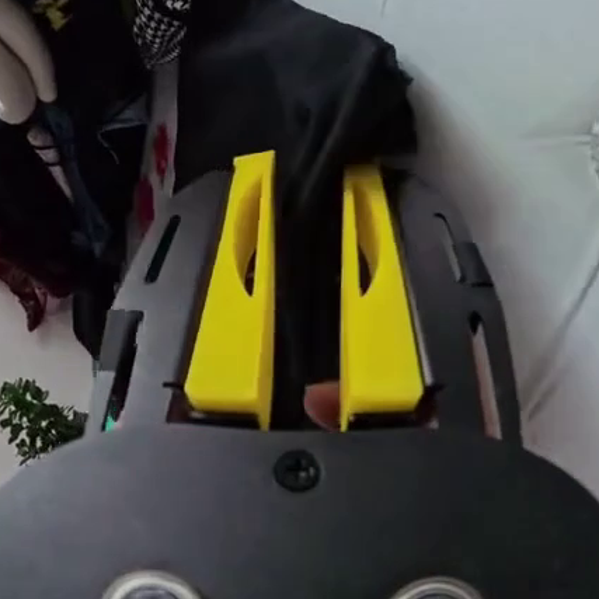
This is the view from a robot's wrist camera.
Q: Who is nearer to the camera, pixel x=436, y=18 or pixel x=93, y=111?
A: pixel x=436, y=18
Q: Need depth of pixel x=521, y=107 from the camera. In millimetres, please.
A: 110 mm
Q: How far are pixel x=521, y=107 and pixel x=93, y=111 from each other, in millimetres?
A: 561 mm
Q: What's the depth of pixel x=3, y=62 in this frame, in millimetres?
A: 293 mm
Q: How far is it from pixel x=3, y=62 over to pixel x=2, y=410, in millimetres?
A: 1136 mm
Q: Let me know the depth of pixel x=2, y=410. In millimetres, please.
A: 1038 mm
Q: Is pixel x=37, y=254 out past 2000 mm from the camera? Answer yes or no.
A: no
